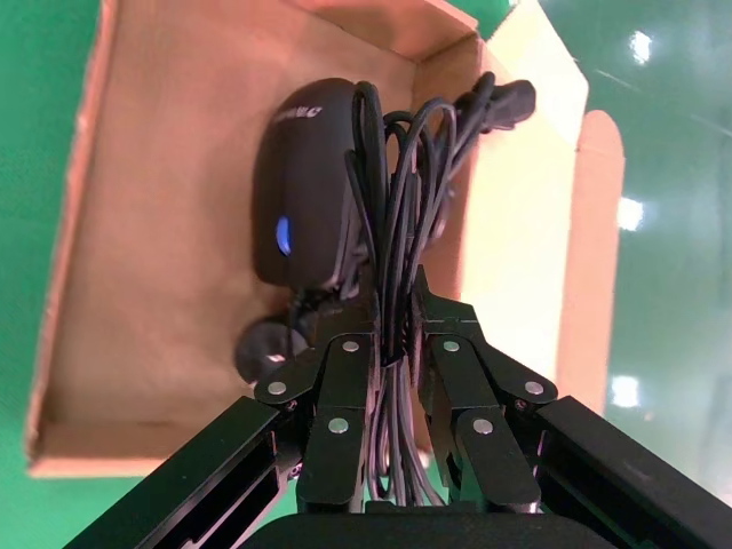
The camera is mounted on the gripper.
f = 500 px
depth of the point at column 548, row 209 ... 391 mm
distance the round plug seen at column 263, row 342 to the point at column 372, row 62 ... 181 mm
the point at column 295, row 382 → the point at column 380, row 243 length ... 51 mm
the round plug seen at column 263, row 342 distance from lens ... 247 mm
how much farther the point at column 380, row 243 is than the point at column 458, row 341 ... 24 mm
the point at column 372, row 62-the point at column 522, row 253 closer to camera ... The point at column 372, row 62
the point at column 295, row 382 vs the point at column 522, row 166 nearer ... The point at column 295, row 382
